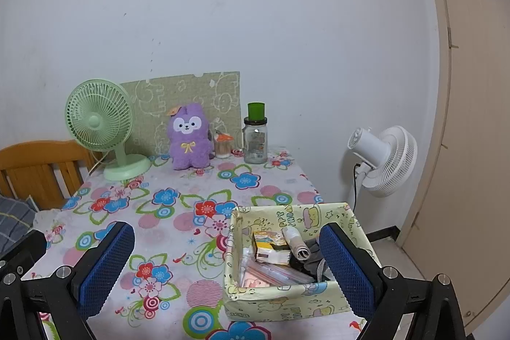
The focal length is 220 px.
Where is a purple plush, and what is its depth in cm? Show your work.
Position in the image: (190, 146)
Endpoints: (169, 138), (207, 134)
Size in the image = √((207 − 169)² + (138 − 134)²) = 38 px
True size ≈ 12.3 cm
Depth = focal length × true size ÷ size in the image = 220 × 12.3 ÷ 38 = 71.2 cm
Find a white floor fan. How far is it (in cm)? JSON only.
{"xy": [390, 155], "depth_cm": 64.6}
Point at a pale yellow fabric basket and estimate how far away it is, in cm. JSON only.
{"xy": [289, 302], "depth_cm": 21.6}
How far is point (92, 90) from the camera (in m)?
0.50
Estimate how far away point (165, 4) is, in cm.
60.0
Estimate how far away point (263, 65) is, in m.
0.71
